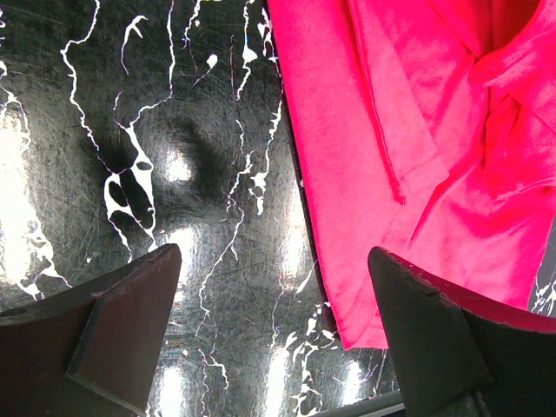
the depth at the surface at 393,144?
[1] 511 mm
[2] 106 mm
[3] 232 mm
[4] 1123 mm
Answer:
3
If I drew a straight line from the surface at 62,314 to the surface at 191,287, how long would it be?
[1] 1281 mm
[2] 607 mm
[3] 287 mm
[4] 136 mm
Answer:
4
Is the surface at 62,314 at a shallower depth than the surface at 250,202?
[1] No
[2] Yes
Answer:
2
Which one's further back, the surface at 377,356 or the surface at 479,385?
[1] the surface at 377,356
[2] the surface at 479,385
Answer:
1
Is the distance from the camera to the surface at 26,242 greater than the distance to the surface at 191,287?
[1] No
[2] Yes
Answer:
1
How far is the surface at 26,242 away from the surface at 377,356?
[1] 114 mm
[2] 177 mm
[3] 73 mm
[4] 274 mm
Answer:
4
